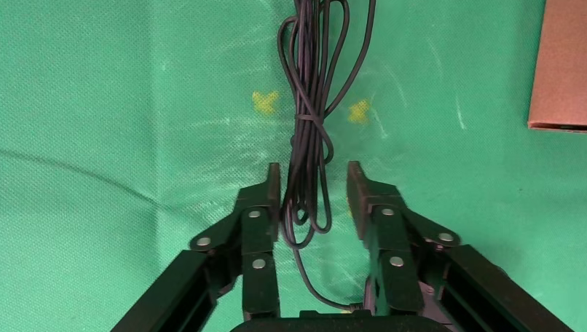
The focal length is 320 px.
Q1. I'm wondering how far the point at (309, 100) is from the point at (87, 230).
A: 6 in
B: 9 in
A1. A: 6 in

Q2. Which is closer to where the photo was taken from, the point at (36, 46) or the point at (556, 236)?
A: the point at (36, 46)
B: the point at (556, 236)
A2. A: the point at (36, 46)

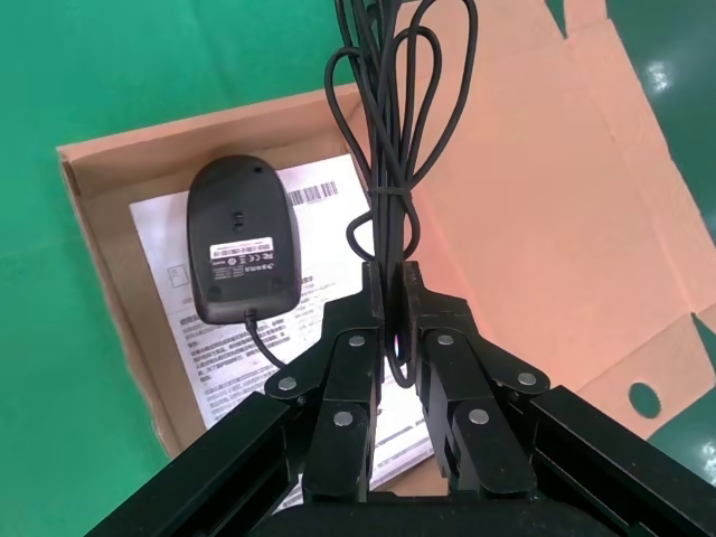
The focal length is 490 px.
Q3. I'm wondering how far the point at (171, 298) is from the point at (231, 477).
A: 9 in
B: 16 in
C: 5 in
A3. A: 9 in

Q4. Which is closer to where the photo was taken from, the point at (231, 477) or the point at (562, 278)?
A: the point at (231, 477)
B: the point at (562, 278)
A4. A: the point at (231, 477)

